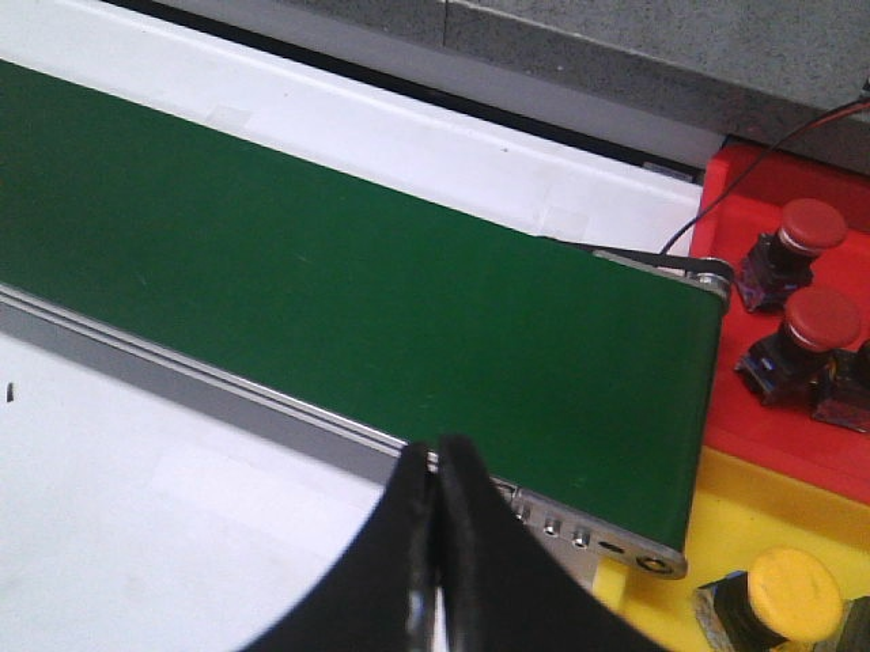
<question>Figure out whether the red tray at (825, 455) lies left or right of the hand.</question>
<answer>right</answer>
<question>How should I move, left or right, to get my gripper in line with the red button at (823, 319)?</question>
<answer>right</answer>
<question>Tell me the sideways offset of the yellow tray at (751, 508) relative to the end effector. Give it in cm. Digits only. Count right as positive.</question>
<answer>+17.2</answer>
